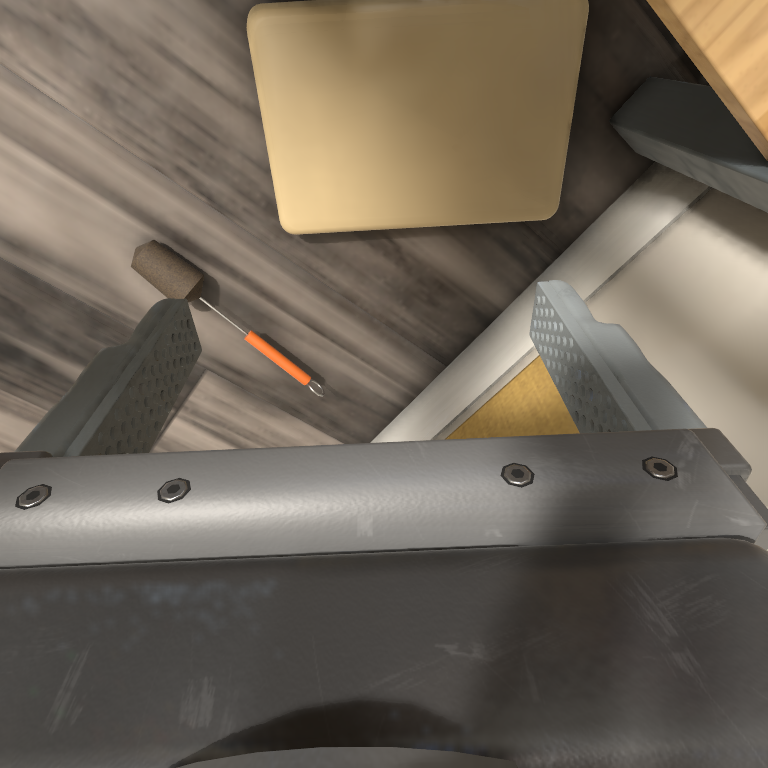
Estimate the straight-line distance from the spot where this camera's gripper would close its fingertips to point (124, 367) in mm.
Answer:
72

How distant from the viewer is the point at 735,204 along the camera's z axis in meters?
0.417

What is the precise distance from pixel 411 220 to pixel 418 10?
173 millimetres

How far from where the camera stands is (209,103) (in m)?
0.477

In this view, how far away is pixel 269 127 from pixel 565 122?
27.5 cm

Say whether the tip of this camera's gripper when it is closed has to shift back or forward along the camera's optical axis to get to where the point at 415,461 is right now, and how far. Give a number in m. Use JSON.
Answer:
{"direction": "back", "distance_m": 0.087}

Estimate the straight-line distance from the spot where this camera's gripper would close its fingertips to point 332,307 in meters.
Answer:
0.455

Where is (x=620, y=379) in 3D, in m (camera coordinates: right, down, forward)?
(0.053, -0.001, 0.110)

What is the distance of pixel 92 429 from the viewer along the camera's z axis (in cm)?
10.5

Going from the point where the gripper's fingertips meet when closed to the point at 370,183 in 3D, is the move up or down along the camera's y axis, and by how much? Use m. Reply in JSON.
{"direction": "up", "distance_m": 0.176}

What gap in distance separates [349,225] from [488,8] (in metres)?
0.217

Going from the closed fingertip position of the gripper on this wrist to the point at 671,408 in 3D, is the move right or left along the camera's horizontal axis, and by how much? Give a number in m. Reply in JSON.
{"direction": "right", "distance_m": 0.066}

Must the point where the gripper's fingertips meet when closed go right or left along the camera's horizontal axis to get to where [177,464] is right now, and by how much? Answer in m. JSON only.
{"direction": "left", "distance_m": 0.025}

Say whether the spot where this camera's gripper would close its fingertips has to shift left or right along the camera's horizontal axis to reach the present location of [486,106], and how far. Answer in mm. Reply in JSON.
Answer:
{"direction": "right", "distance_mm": 100}

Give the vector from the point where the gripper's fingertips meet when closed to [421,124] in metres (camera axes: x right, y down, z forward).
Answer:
(0.042, -0.219, 0.295)

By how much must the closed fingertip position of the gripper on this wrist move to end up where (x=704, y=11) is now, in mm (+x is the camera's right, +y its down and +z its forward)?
(165, -162, 81)

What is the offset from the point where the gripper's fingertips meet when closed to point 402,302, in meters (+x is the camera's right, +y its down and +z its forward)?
(0.030, -0.078, 0.444)

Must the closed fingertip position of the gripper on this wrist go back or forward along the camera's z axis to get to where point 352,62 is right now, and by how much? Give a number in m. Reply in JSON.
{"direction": "forward", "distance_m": 0.265}

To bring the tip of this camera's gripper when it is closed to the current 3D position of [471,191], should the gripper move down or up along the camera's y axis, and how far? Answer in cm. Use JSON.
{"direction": "up", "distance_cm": 17.1}

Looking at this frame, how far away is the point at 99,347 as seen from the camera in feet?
2.076
